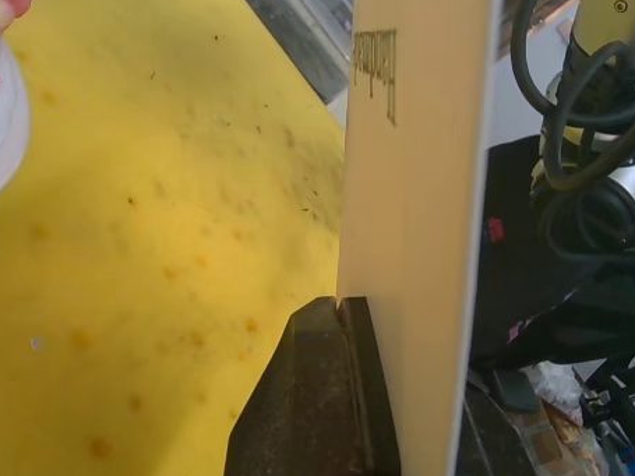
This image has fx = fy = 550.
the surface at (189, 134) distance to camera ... 238 millimeters.
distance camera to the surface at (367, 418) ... 62 millimeters.
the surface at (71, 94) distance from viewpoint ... 191 millimeters.
